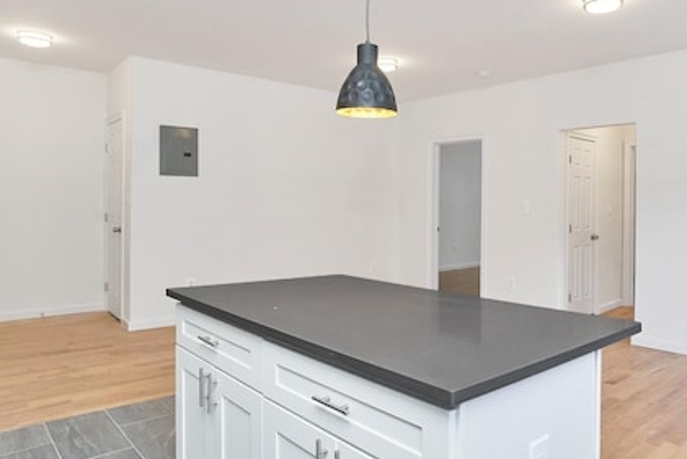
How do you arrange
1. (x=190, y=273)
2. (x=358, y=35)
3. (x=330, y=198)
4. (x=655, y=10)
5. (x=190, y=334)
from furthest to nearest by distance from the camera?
(x=330, y=198) → (x=190, y=273) → (x=358, y=35) → (x=655, y=10) → (x=190, y=334)

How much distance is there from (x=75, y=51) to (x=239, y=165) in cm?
170

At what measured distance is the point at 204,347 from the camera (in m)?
2.00

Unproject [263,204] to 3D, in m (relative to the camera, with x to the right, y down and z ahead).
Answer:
(-0.83, -0.27, 5.56)

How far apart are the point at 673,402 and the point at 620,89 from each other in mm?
2630

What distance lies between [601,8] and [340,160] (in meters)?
3.58

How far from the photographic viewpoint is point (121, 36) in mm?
4147

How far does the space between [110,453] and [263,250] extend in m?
3.08

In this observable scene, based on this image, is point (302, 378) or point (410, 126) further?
point (410, 126)

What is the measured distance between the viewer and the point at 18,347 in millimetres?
4409

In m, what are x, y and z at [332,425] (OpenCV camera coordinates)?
(-0.02, 0.50, 1.36)

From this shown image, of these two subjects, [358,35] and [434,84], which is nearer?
[358,35]

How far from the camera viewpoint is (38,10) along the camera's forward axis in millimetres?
3646

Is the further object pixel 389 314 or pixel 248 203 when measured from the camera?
pixel 248 203

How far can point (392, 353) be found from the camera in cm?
128

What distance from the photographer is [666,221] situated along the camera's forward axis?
4029mm

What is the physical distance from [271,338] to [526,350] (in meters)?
0.74

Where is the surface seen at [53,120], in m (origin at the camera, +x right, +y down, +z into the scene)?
(-2.83, -1.09, 5.32)

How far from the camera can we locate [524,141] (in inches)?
199

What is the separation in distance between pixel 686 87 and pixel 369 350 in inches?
156

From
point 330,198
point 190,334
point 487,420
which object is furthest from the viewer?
point 330,198

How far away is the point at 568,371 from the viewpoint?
1356 millimetres

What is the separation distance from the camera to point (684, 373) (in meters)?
3.52
